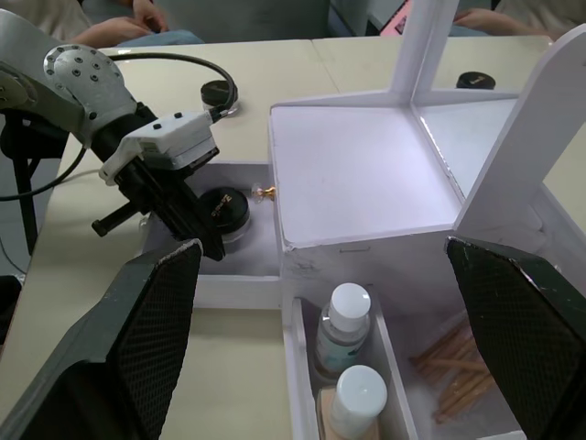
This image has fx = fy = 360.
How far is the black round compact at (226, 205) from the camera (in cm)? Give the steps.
Actual size ≈ 5.4 cm
Edge pixels: (217, 188), (243, 235)
Apparent size = √((243 − 217)² + (235 − 188)²) = 54 px
Distance from the camera = focal length × actual size ÷ apparent size = 360 × 5.4 ÷ 54 = 36.0 cm
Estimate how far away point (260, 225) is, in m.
0.370
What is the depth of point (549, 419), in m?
0.065
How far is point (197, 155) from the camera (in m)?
0.268
